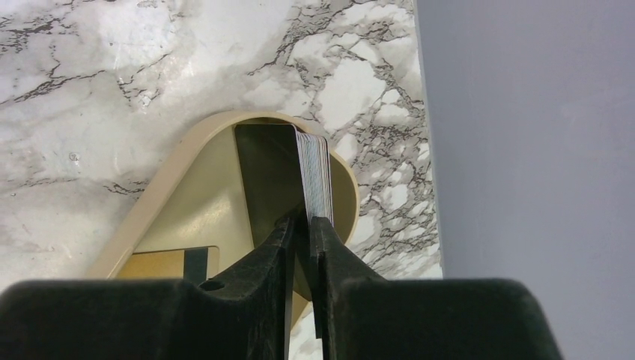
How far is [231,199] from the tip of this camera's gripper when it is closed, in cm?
5.7

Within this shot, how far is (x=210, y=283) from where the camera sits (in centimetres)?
7.4

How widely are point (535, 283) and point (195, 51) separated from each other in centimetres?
32.9

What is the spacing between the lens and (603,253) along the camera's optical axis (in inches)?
9.10

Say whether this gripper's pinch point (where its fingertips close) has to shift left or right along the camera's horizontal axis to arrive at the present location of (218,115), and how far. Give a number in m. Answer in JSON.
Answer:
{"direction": "left", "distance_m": 0.047}

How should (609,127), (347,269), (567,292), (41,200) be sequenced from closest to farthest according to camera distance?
(347,269)
(41,200)
(609,127)
(567,292)

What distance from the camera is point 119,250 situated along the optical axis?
0.153m

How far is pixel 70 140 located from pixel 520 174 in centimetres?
29.3

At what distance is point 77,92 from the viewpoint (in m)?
0.139

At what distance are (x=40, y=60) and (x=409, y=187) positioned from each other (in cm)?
24.3

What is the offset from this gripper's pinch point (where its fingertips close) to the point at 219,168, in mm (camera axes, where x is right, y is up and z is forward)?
(-48, 26, 28)

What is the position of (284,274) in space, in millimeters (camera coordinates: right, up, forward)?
(-10, -26, 92)

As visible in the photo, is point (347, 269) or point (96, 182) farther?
point (96, 182)

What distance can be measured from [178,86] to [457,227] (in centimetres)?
29.3

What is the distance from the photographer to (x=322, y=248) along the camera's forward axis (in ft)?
0.329

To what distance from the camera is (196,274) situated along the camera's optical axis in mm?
182

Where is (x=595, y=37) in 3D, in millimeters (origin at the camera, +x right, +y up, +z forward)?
(156, 81, 181)

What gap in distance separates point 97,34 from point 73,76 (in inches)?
0.83

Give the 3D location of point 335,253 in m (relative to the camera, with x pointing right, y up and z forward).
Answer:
(0.005, -0.021, 0.097)

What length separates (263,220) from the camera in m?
0.174

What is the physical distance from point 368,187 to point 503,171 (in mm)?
117

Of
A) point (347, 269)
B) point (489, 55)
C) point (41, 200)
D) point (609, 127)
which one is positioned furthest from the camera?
point (489, 55)

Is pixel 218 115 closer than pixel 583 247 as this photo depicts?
Yes

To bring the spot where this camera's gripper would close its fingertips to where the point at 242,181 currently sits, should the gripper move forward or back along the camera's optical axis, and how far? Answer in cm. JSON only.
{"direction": "forward", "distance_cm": 3.5}

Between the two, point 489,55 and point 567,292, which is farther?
point 567,292

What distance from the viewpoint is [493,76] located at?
0.238 meters

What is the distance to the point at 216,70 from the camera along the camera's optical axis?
16.8 cm
